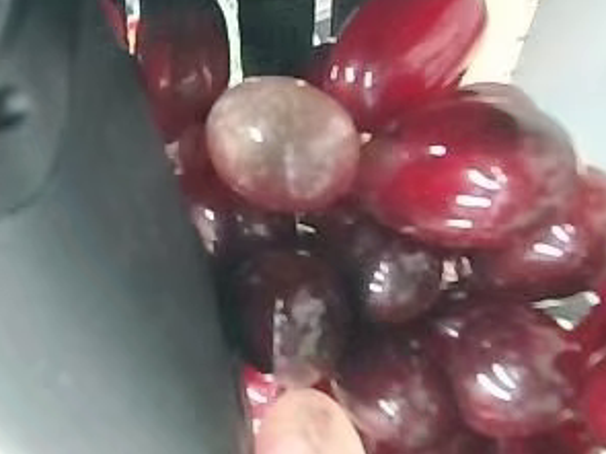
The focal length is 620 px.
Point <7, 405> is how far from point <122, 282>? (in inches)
around 0.8 inches
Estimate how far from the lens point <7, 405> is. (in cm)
around 6.5 centimetres
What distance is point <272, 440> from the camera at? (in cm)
around 9.7 centimetres
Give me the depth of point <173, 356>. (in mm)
around 74 millimetres
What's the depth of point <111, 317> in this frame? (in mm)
around 64 millimetres
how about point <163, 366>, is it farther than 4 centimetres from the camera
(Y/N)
Y
